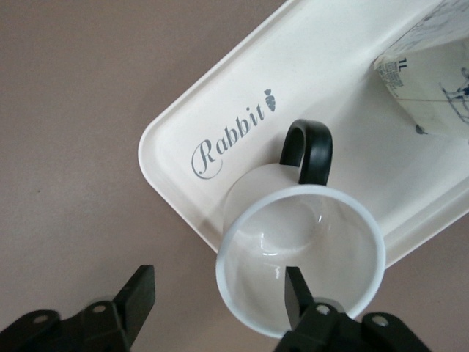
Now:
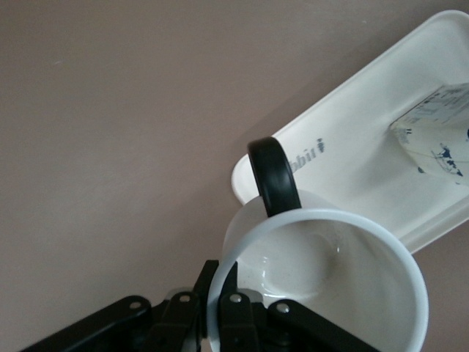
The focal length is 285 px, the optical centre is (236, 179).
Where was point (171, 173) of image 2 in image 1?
[50, 157]
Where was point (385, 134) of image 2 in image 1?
[365, 77]
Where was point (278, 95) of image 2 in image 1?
[197, 24]
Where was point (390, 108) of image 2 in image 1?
[371, 35]
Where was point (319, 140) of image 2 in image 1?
[268, 92]
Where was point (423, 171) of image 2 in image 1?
[423, 132]
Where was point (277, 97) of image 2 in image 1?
[196, 27]
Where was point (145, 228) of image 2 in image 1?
[26, 241]
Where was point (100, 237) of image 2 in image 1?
out of view
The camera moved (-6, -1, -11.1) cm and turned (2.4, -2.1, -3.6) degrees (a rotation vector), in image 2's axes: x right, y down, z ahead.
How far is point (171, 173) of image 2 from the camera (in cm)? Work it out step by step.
Same point in image 1: (50, 157)
Lens distortion: small
Without the rotation = (50, 157) rotated by (-2.4, 2.1, 3.6) degrees = (66, 158)
Disparity in x = 66 − 171 = -105 px
Pixels from centre = 66 − 236 = -170 px
Depth = (focal length × move right − pixels from centre × move ahead) / disparity = (285 × (-6) − (-170) × (-11.1)) / (-105) = (-1710 − 1887) / (-105) = -3597 / (-105) = 34.3 cm
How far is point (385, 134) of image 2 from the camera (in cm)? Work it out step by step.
Same point in image 1: (365, 77)
Lens distortion: small
Without the rotation = (365, 77) rotated by (-2.4, 2.1, 3.6) degrees = (382, 97)
Disparity in y = 97 − 134 = -37 px
Pixels from centre = 97 − 179 = -82 px
Depth = (focal length × move down − pixels from centre × move ahead) / disparity = (285 × (-1) − (-82) × (-11.1)) / (-37) = (-285 − 910.2) / (-37) = -1195.2 / (-37) = 32.3 cm
